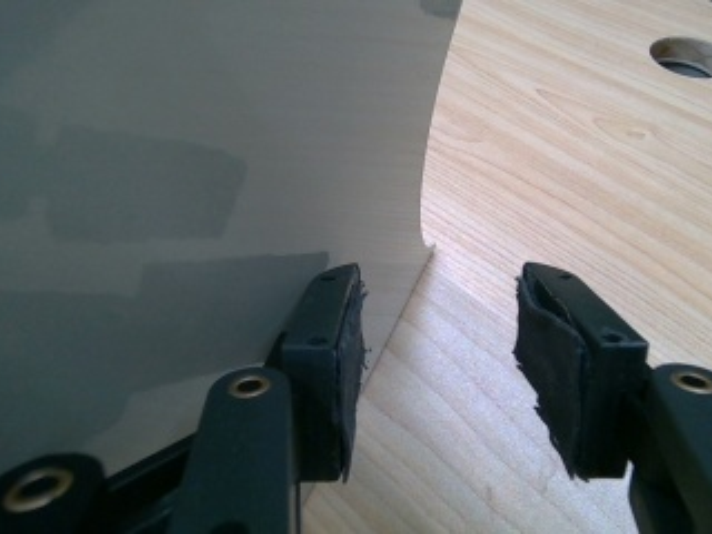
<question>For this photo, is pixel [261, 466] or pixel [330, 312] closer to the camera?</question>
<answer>pixel [261, 466]</answer>
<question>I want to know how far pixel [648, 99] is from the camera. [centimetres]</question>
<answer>26.1 cm</answer>
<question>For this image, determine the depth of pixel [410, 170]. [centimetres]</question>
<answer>15.4 cm</answer>
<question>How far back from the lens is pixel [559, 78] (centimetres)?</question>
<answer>27.8 cm</answer>
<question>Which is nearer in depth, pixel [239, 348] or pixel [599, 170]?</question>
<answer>pixel [239, 348]</answer>
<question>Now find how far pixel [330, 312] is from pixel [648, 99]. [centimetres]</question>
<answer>26.7 cm</answer>
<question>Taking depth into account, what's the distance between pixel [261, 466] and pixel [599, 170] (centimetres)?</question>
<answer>22.9 cm</answer>
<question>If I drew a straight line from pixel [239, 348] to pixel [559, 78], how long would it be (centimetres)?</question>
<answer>26.4 cm</answer>
